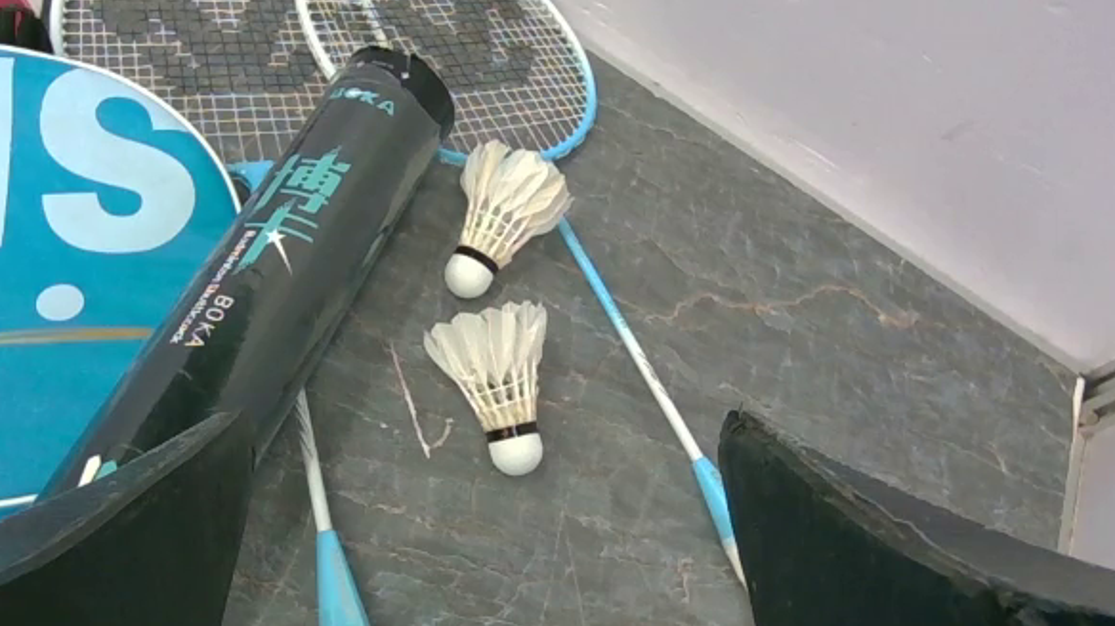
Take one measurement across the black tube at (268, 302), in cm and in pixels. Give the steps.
Actual span ≈ 6.3 cm
Edges: (209, 261), (328, 344)
Span in pixels = √((328 − 209)² + (344 − 261)²) = 145 px
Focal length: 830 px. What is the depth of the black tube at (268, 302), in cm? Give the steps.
Distance = focal length × actual span ÷ span in pixels = 830 × 6.3 ÷ 145 = 36.1 cm
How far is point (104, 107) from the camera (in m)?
0.423
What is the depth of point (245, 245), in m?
0.359
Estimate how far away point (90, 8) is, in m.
0.493
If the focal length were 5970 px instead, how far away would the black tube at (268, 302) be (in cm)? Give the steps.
Distance = focal length × actual span ÷ span in pixels = 5970 × 6.3 ÷ 145 = 259.4 cm
